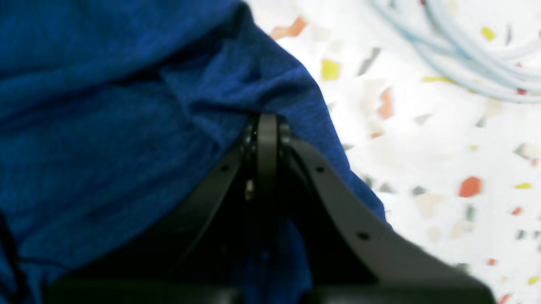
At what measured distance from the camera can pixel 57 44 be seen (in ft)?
0.319

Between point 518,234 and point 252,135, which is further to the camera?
point 518,234

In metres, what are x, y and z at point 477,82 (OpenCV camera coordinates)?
(0.103, -0.035, 0.114)

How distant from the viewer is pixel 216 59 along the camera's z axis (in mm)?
102

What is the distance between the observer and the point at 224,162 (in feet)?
0.286

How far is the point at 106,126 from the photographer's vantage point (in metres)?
0.105

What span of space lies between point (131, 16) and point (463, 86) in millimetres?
157

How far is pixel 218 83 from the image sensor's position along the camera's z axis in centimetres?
10.2

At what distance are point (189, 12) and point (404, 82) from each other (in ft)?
0.342

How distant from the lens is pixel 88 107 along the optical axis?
4.10 inches

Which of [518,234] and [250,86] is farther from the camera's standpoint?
[518,234]

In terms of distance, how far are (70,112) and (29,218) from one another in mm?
56

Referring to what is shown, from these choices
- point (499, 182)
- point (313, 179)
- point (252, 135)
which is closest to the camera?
point (313, 179)

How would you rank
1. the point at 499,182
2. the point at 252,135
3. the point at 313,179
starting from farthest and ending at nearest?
the point at 499,182, the point at 252,135, the point at 313,179

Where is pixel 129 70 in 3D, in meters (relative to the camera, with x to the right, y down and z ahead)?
(-0.062, -0.036, 0.101)

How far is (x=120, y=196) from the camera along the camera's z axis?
11.1 centimetres

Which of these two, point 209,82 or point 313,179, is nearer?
point 313,179

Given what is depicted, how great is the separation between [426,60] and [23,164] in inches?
7.73

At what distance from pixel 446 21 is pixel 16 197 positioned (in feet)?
0.719

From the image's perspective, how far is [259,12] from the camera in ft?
0.352

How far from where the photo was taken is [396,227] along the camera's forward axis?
0.399 ft

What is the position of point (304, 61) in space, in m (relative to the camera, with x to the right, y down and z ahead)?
(0.016, -0.043, 0.109)

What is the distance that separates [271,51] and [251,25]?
0.015 m
